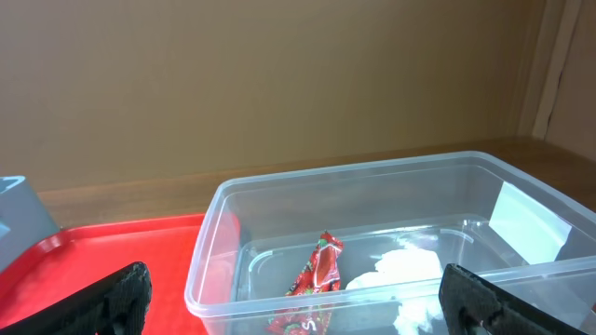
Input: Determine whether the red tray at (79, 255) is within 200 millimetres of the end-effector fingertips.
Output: No
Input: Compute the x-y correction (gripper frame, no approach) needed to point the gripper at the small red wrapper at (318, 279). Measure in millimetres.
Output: Shift 22 millimetres right and 162 millimetres down.
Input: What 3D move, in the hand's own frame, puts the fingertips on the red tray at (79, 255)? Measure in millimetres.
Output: It's 296 millimetres left, 209 millimetres down and 248 millimetres forward.
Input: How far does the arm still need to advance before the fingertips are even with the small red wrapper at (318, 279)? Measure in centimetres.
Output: 16.0 centimetres from the fingertips.
